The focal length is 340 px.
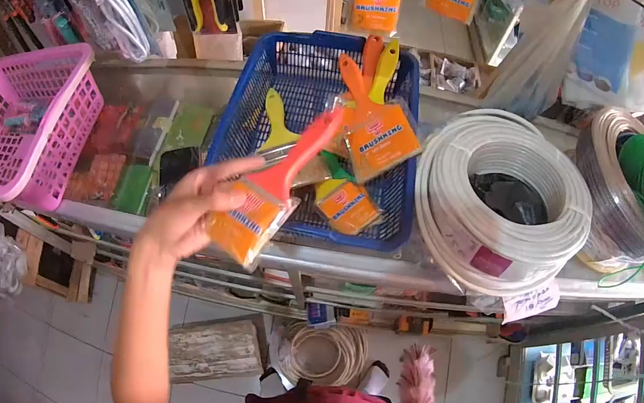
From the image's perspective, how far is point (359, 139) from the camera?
47.2 cm

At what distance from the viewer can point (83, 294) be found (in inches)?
52.10

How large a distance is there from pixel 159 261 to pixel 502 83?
575 mm

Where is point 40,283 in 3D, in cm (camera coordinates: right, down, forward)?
(-127.9, 36.2, 112.2)

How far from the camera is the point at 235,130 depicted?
0.47m

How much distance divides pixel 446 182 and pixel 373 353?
4.052 ft

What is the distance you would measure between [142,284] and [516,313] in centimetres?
53.8

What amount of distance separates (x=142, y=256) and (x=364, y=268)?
0.29 metres

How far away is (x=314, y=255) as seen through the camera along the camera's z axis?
46.8 cm

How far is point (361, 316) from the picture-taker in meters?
1.23

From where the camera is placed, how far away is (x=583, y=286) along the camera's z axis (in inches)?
17.82

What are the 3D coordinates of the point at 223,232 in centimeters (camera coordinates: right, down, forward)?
(-9.2, 2.8, 30.9)

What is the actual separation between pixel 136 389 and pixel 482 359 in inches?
61.46

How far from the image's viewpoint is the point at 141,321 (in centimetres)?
31.5

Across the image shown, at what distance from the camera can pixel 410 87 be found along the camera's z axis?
1.606ft

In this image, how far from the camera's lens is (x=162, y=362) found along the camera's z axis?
33.1 centimetres

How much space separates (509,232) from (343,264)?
0.752 feet

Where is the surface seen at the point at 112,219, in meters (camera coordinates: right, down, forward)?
(-0.371, 0.030, 0.523)
